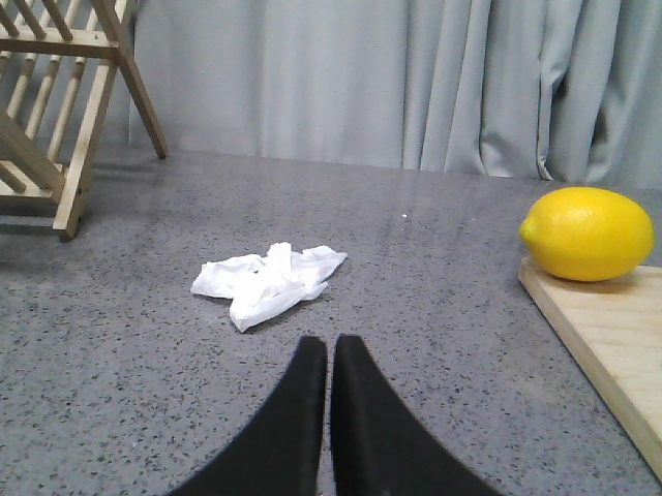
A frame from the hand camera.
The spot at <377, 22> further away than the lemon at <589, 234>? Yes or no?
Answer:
Yes.
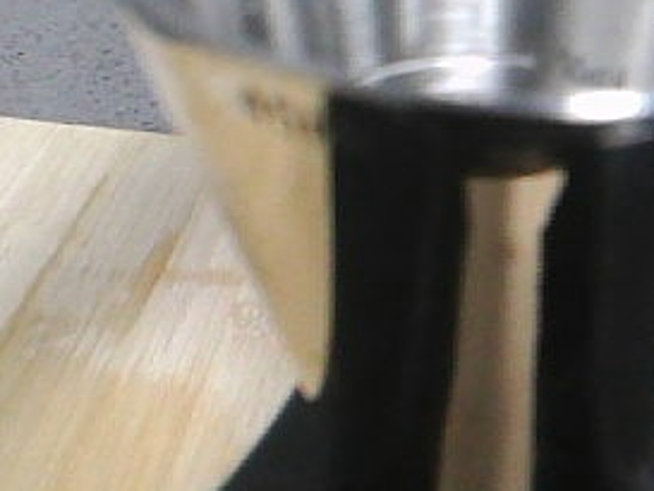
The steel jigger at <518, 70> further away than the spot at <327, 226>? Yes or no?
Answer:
Yes.
